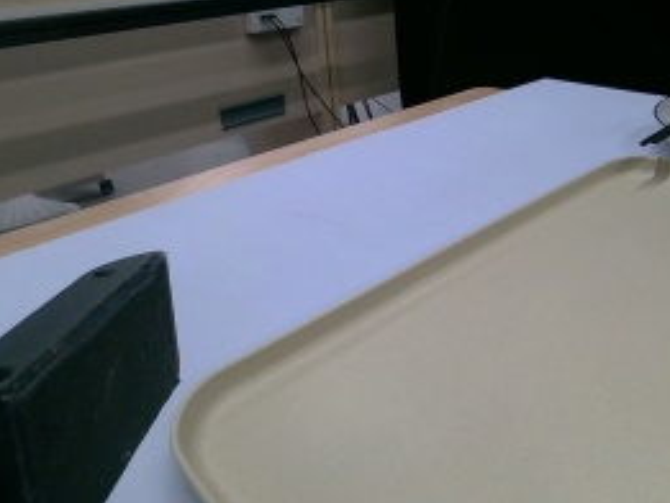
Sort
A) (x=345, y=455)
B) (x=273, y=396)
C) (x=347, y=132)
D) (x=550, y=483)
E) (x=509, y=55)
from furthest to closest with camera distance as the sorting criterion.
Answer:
(x=509, y=55) → (x=347, y=132) → (x=273, y=396) → (x=345, y=455) → (x=550, y=483)

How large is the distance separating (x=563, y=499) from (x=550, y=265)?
148 mm

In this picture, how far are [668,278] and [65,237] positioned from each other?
38.1 centimetres

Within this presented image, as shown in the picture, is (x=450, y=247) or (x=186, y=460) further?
(x=450, y=247)

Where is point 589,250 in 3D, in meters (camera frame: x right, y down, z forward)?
(0.145, -0.001, 0.308)

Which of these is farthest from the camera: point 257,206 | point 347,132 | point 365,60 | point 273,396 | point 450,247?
point 365,60

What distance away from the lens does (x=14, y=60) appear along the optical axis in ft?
4.011

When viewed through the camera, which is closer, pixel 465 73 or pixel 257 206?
pixel 257 206

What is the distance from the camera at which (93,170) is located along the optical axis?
4.581 feet

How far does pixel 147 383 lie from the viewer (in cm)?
8.9

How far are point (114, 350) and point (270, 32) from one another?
1.535 metres

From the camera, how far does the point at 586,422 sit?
0.203 metres

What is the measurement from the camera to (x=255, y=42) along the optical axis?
147.5cm

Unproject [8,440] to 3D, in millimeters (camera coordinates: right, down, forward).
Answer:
(-34, 20, 61)

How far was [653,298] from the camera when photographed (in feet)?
0.862

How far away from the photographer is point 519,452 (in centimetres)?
19.5

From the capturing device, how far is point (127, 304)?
8.2cm

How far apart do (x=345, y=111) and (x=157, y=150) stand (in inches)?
22.05

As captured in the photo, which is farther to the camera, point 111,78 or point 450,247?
point 111,78

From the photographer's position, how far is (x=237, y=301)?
1.004 ft

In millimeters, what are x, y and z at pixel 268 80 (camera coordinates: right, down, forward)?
(-181, -469, 1537)

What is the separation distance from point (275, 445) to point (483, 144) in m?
0.356

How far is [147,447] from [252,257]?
0.481 feet
